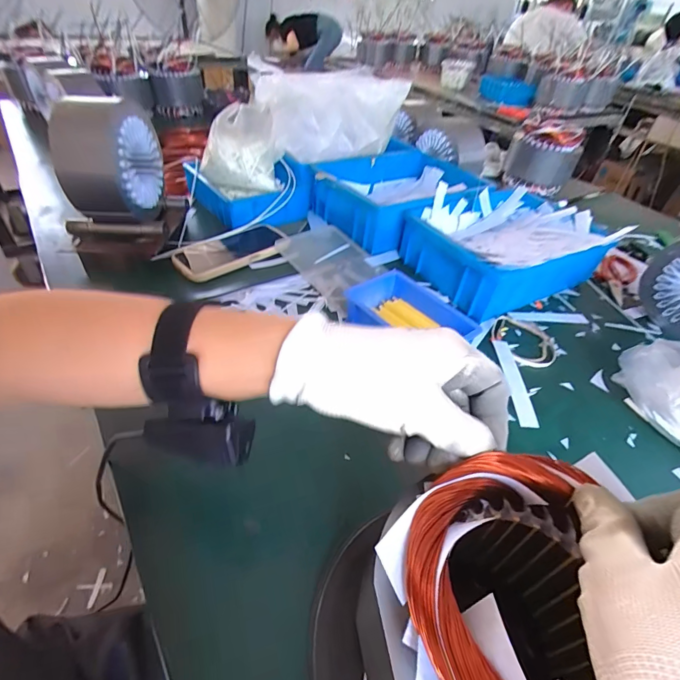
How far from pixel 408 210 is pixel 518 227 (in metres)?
0.19

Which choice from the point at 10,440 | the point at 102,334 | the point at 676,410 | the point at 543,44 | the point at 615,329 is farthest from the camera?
the point at 543,44

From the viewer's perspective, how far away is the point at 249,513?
1.293ft

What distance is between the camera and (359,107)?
26.97 inches

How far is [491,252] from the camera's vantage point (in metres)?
0.52

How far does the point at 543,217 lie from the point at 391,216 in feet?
0.90

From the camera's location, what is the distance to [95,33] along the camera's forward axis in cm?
118.4

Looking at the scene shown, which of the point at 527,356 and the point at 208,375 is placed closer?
the point at 208,375

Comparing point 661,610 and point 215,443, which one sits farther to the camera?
point 215,443

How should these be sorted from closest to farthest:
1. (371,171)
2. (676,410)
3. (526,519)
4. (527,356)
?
(526,519) < (676,410) < (527,356) < (371,171)

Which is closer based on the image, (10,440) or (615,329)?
(615,329)

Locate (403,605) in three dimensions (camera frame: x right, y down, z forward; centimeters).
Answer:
(2.9, 12.1, 17.7)

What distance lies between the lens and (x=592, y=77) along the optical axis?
130.0cm

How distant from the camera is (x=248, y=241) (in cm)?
64.7

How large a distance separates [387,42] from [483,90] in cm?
61.2

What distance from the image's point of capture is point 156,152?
0.58 metres

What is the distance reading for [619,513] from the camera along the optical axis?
0.585 ft

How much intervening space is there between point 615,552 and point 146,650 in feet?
1.32

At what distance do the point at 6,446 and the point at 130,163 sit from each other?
1153 millimetres

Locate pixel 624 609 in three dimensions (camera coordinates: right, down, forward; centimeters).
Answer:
(10.0, 9.5, 13.7)

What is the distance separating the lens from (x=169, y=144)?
880 mm

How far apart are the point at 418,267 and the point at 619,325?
0.31m

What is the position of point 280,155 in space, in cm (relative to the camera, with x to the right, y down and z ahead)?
(-10.5, -32.7, 68.8)
